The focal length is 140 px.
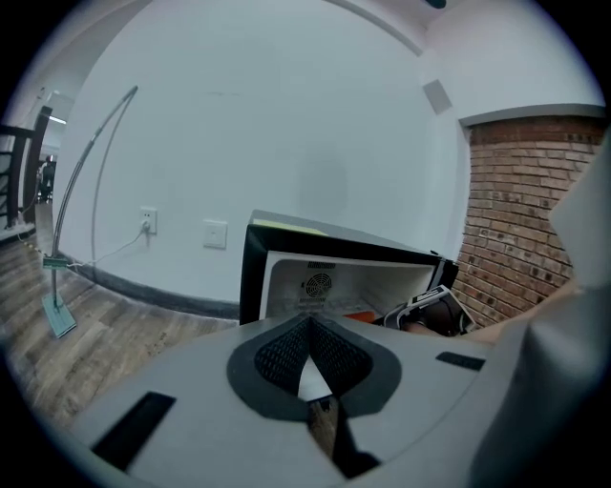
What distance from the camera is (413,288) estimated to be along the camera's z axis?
0.306 meters

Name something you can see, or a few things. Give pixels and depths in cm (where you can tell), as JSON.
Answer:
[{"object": "fridge", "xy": [334, 281], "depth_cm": 43.3}, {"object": "food", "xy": [362, 314]}]

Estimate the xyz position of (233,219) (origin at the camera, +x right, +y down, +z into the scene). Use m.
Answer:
(-0.262, -0.079, 0.470)

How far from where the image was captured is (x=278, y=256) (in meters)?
0.137

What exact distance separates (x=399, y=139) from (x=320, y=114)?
437mm

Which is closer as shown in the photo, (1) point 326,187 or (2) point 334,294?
(2) point 334,294

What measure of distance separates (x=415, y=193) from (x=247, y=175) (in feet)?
2.752

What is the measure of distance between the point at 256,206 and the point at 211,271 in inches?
11.99

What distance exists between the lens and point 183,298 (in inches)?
18.48

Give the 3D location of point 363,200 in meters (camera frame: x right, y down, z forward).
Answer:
(0.237, -0.179, 0.583)

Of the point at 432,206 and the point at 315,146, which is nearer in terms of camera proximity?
the point at 315,146

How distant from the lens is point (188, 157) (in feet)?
1.239

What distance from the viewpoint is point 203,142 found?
14.96 inches

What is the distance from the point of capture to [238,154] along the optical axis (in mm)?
424

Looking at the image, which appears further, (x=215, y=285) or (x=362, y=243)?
(x=215, y=285)

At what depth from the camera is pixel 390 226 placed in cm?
65.9

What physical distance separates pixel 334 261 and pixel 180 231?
1.853 feet

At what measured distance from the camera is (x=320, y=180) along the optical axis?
51.6 centimetres
